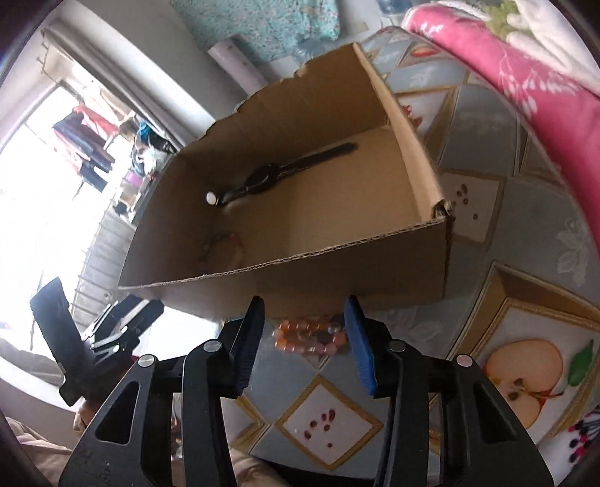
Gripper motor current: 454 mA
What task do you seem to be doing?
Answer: Moving bracelets and a watch into or out of a box.
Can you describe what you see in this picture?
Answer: My black gripper is in front of an open cardboard box holding a dark watch-like item and a beaded bracelet, on a table with a patterned cover, with more beads between my fingers and hanging clothes visible through a bright opening on the left.
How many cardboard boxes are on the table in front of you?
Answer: There is one cardboard box.
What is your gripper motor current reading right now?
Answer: My gripper motor current reads 454 mA.
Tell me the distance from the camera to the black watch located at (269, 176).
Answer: 0.274 m
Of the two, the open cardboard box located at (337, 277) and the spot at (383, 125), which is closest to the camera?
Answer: the open cardboard box located at (337, 277)
